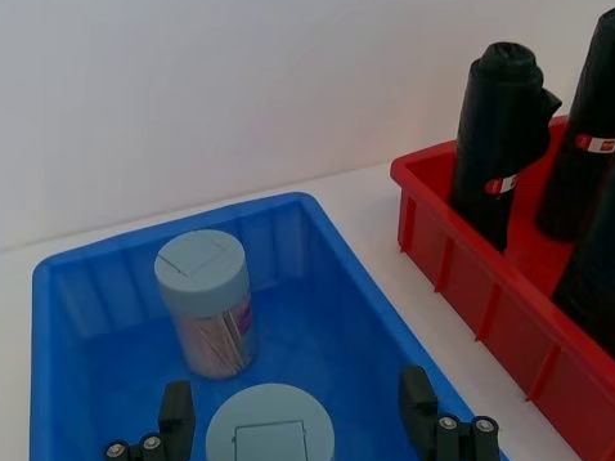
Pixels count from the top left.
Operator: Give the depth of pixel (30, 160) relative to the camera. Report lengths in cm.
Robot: 36.5 centimeters
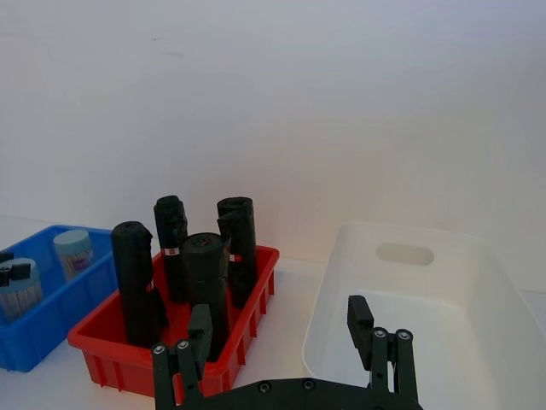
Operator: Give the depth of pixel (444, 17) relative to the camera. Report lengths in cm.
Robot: 42.7 centimeters
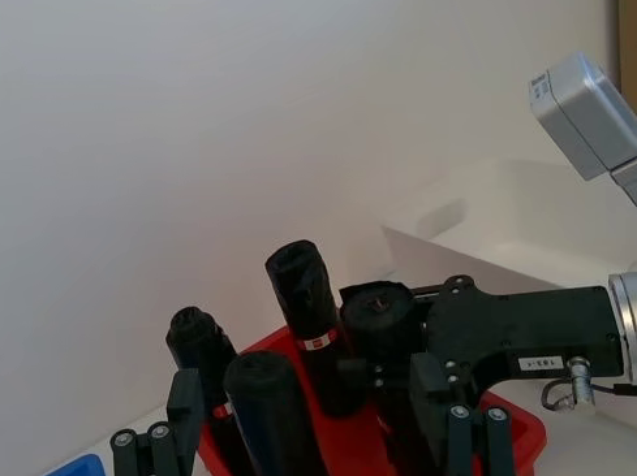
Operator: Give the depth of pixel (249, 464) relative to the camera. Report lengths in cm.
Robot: 39.8 centimeters
